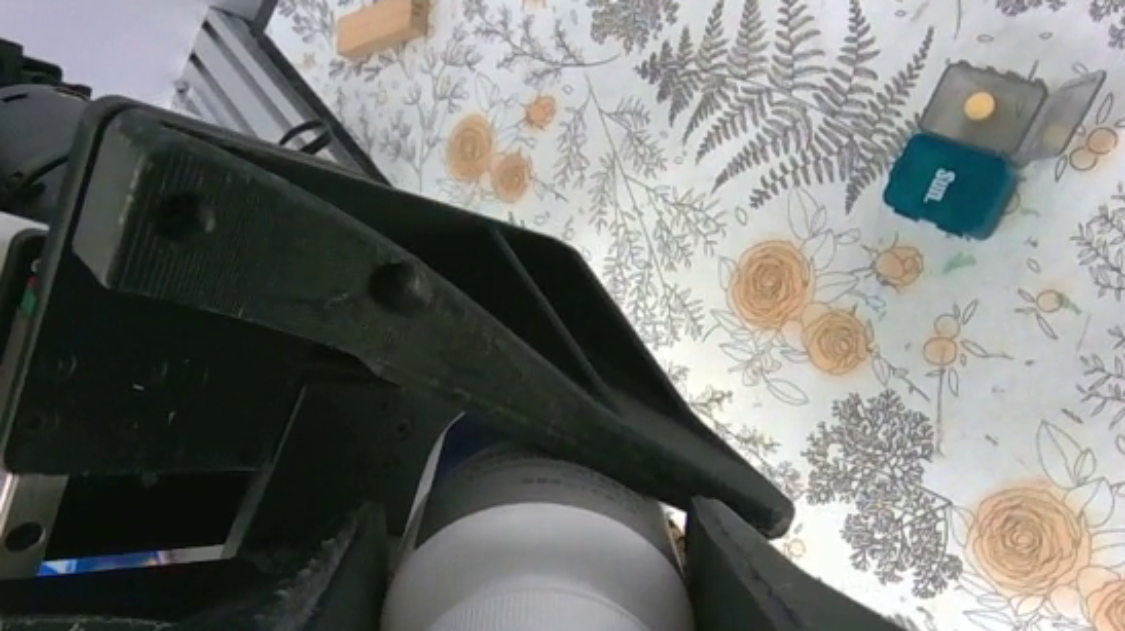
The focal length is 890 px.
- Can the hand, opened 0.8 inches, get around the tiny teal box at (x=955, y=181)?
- No.
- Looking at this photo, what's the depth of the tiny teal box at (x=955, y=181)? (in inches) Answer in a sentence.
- The depth of the tiny teal box at (x=955, y=181) is 12.7 inches.
